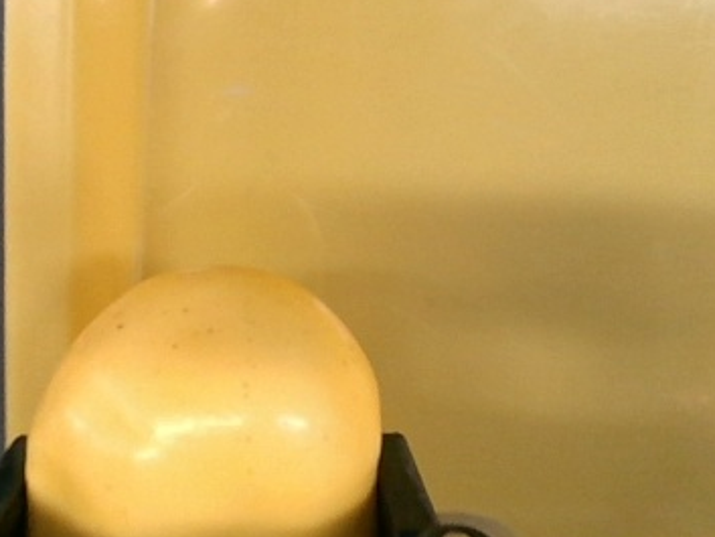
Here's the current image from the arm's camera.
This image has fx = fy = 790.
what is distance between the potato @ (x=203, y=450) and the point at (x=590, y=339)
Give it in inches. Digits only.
4.2
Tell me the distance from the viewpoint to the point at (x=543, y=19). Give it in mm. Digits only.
179
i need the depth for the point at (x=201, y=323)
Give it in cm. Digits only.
13.3
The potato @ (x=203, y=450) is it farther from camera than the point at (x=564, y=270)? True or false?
False
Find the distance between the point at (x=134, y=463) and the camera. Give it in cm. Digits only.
12.4
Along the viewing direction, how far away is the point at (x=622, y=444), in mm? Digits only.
203
